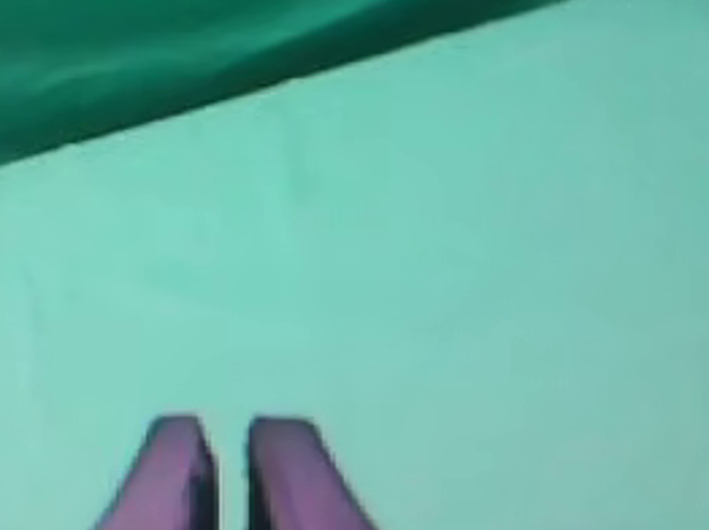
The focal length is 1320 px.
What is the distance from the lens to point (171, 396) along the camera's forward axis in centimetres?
53.0

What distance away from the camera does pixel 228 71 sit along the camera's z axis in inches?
28.05

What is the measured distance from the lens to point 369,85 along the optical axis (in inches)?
26.60

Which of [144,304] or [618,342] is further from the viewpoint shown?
[144,304]

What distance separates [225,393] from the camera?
52.2 cm

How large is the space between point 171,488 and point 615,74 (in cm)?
54.8

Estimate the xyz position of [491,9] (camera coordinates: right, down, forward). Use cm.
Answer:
(7.3, -13.6, 70.5)

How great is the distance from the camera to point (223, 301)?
1.866 feet

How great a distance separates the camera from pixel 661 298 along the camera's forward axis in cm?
50.0

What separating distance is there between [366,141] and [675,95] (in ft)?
0.461

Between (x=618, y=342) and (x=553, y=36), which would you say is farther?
(x=553, y=36)

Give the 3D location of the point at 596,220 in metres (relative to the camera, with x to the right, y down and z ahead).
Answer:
(0.096, -0.018, 0.545)

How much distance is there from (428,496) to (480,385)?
5.2cm

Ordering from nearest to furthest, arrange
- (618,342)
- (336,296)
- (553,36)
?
(618,342), (336,296), (553,36)

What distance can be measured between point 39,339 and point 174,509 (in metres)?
0.503

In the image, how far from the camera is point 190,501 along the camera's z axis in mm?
98

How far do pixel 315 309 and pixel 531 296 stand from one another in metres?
0.089

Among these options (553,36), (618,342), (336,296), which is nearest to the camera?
(618,342)

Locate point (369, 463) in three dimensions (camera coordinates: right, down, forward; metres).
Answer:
(0.005, 0.069, 0.474)

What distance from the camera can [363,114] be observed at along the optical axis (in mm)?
654

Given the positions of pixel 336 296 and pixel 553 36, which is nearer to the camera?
pixel 336 296

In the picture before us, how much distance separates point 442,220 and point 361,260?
0.040m

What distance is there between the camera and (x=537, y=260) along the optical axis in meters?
0.534
